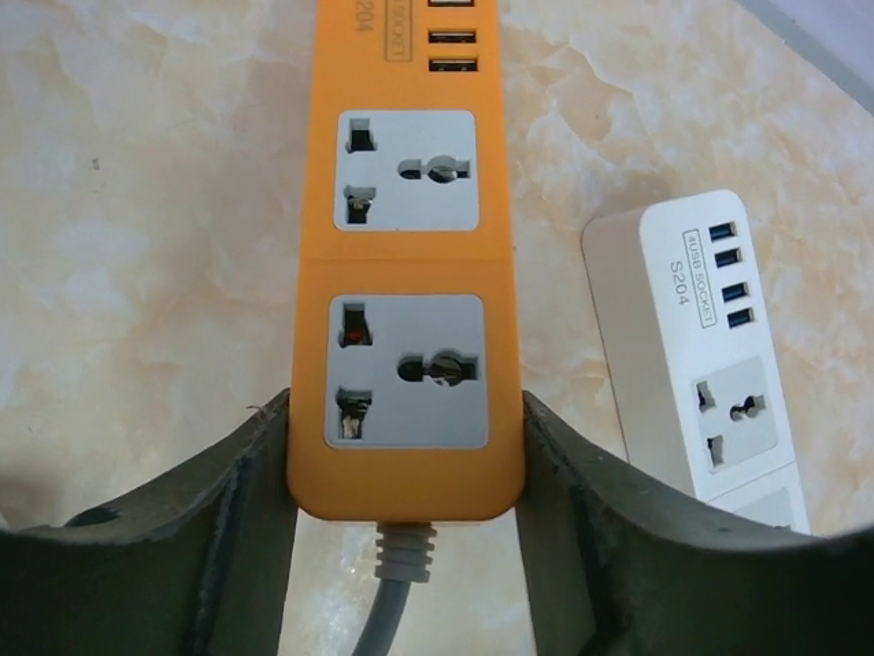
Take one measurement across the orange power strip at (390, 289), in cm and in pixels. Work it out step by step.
Physical size ≈ 4.8 cm
Edge pixels: (297, 289), (515, 289)
Size in pixels = 515 − 297 = 218 px
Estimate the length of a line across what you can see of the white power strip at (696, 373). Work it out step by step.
Physical size ≈ 5.7 cm
Edge pixels: (614, 390), (775, 358)
Size in pixels = √((775 − 614)² + (390 − 358)²) = 164 px
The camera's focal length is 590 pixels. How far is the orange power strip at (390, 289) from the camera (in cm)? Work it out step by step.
Depth = focal length × physical size / size in pixels = 590 × 4.8 / 218 = 13.0 cm
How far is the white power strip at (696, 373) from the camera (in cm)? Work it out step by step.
Depth = focal length × physical size / size in pixels = 590 × 5.7 / 164 = 20.5 cm
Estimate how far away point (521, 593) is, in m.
0.21
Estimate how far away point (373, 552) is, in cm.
19.6
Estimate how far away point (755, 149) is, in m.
0.25
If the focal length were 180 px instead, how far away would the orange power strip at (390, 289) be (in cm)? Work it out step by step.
Depth = focal length × physical size / size in pixels = 180 × 4.8 / 218 = 4.0 cm
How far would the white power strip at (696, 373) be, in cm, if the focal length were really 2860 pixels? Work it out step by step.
Depth = focal length × physical size / size in pixels = 2860 × 5.7 / 164 = 99.4 cm
